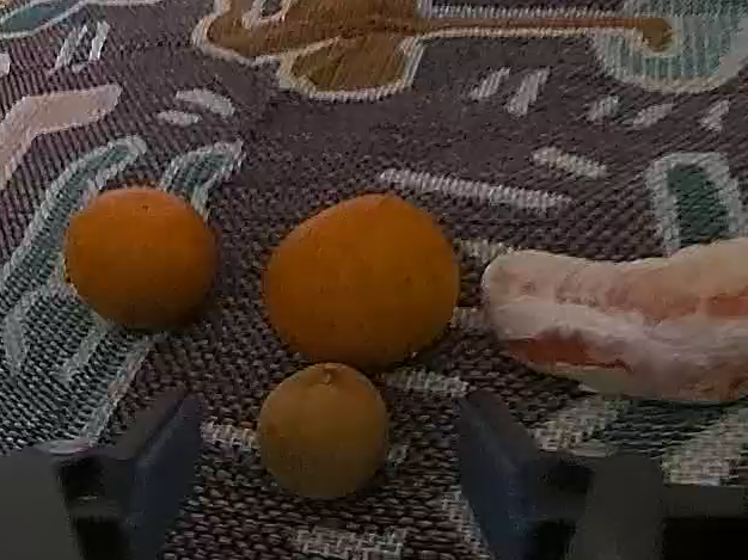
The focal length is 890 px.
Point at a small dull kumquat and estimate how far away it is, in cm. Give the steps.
Position in the image: (322, 431)
Edge pixels: (312, 365), (334, 499)
Span in pixels = sqrt((334 - 312)^2 + (499 - 365)^2) = 136 px
True span: about 2.7 cm
Distance = focal length * true span / span in pixels = 890 * 2.7 / 136 = 17.7 cm
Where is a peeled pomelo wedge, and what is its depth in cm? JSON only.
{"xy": [669, 315], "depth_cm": 16.7}
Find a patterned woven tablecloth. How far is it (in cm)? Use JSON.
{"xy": [716, 30], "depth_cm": 27.3}
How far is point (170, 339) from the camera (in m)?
0.221
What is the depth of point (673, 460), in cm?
15.9
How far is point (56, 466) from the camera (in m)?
0.090
